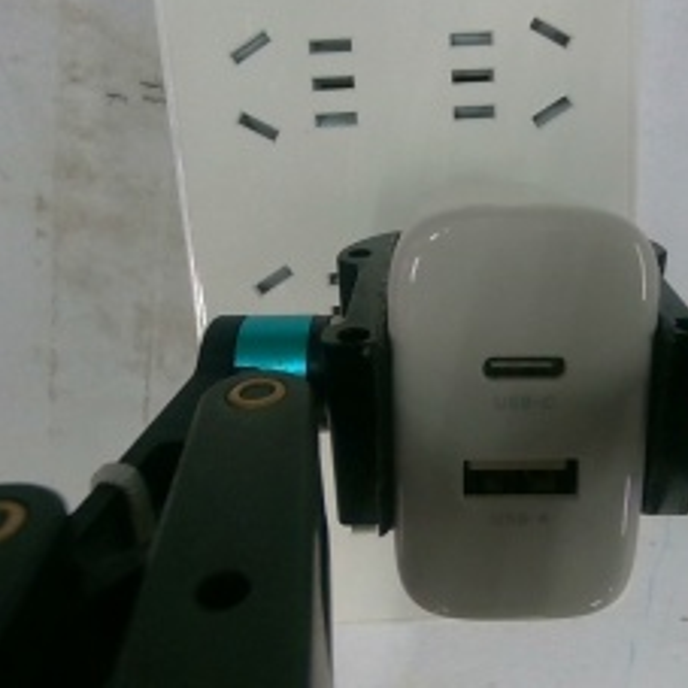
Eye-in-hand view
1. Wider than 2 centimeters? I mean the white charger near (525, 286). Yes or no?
yes
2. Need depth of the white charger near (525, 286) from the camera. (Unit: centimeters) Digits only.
8.6
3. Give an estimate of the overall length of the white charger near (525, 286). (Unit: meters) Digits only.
0.059
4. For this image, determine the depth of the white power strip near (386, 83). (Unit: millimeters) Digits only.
119
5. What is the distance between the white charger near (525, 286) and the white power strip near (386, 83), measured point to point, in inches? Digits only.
2.2
